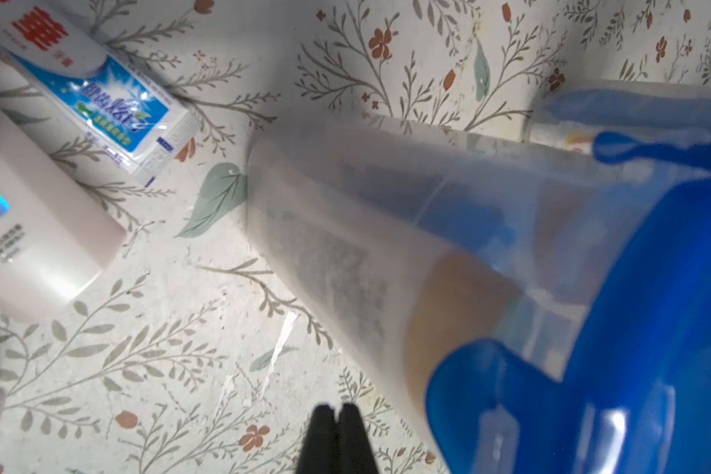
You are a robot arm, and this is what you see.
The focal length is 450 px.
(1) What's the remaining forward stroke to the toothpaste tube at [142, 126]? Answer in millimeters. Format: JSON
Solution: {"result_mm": 78}
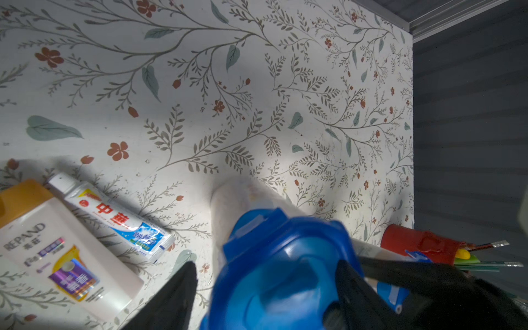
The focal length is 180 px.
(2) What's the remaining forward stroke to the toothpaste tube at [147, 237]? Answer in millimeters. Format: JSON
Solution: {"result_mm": 68}
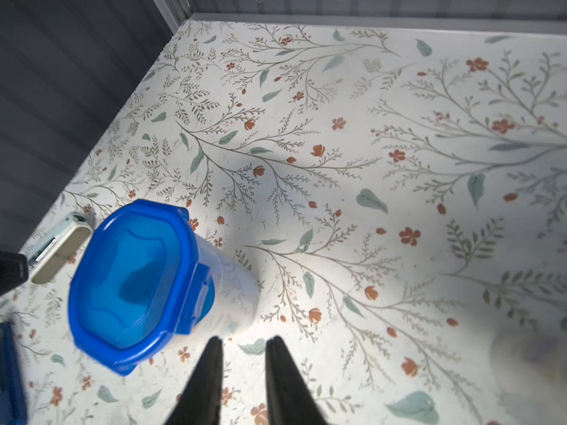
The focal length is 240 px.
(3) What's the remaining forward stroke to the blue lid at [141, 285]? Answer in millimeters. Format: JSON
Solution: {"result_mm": 42}
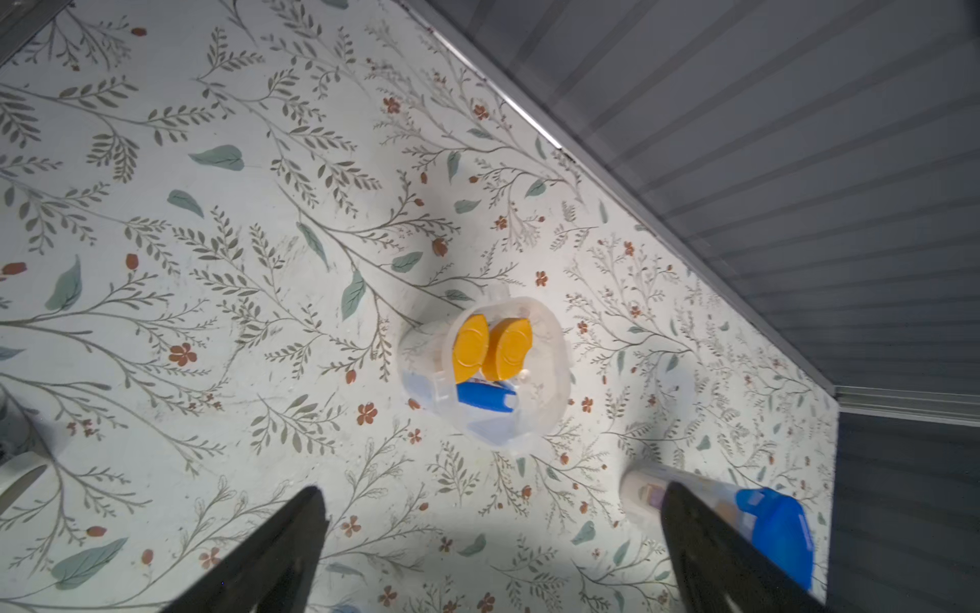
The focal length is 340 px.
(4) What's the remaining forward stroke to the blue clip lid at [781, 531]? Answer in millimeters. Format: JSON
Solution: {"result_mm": 107}
